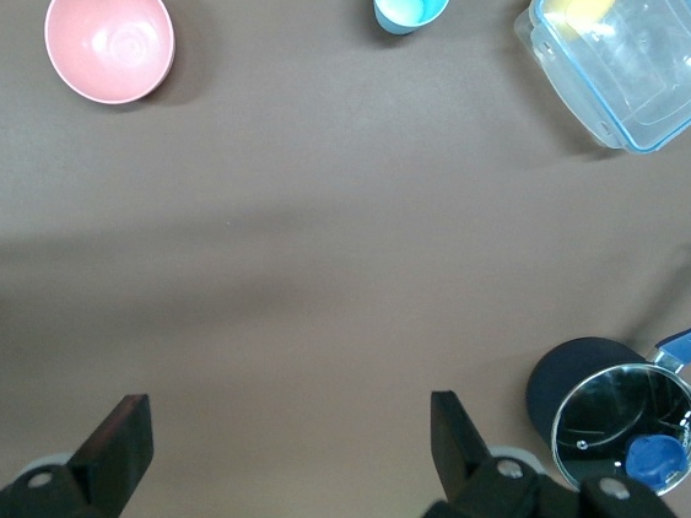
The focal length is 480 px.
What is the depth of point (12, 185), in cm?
56.8
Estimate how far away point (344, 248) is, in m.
0.577
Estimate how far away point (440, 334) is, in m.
0.595
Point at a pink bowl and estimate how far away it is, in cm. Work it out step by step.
Pixel: (107, 32)
Edge pixels: (52, 64), (164, 8)
Apparent size = √((164 - 52)² + (64 - 8)²) = 125 px
True size ≈ 13.2 cm
Depth = focal length × true size / apparent size = 480 × 13.2 / 125 = 50.7 cm
